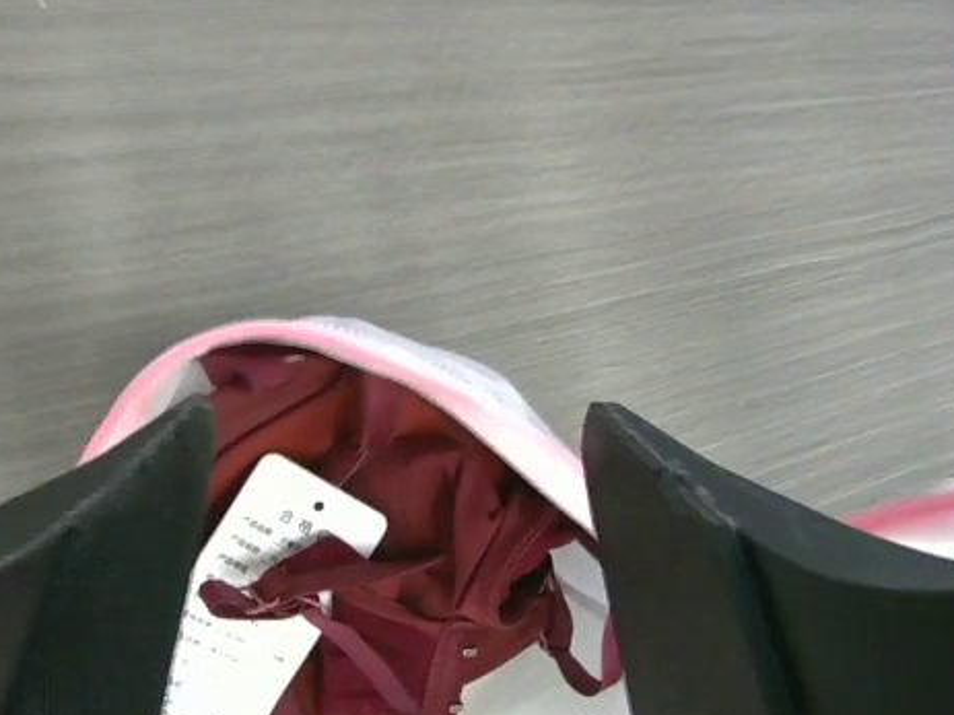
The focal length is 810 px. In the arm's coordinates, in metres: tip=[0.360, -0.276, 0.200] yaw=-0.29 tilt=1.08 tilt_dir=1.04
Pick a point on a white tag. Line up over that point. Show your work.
White tag: pixel (231, 672)
Going straight down, the gripper lands at: (269, 425)
Gap right in the image ≈ -0.007 m
Gap up in the image ≈ -0.074 m
Image right, in the arm's axes = (cos(yaw), sin(yaw)) = (cos(-0.29), sin(-0.29)) = (0.958, -0.286)
Image up, in the arm's axes = (-sin(yaw), cos(yaw)) = (0.286, 0.958)
Move = gap right × image right + gap up × image up = -0.007 × (0.958, -0.286) + (-0.074) × (0.286, 0.958) = (-0.028, -0.069) m
New position = tip + move = (0.360, -0.276) + (-0.028, -0.069) = (0.332, -0.345) m
Length of the move = √((-0.028)² + (-0.069)²) = 0.074 m
Lined up before moving (within 0.02 m)? 0.074 ≥ 0.02, so no
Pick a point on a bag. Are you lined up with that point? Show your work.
Bag: pixel (437, 586)
Going straight down, the gripper lands at: (269, 425)
Gap right in the image ≈ 0.056 m
Gap up in the image ≈ -0.052 m
Image right, in the arm's axes = (cos(yaw), sin(yaw)) = (cos(-0.29), sin(-0.29)) = (0.958, -0.286)
Image up, in the arm's axes = (-sin(yaw), cos(yaw)) = (0.286, 0.958)
Move = gap right × image right + gap up × image up = 0.056 × (0.958, -0.286) + (-0.052) × (0.286, 0.958) = (0.039, -0.066) m
New position = tip + move = (0.360, -0.276) + (0.039, -0.066) = (0.399, -0.342) m
Length of the move = √(0.039² + (-0.066)²) = 0.077 m
Lined up (within 0.02 m)? 0.077 ≥ 0.02, so no
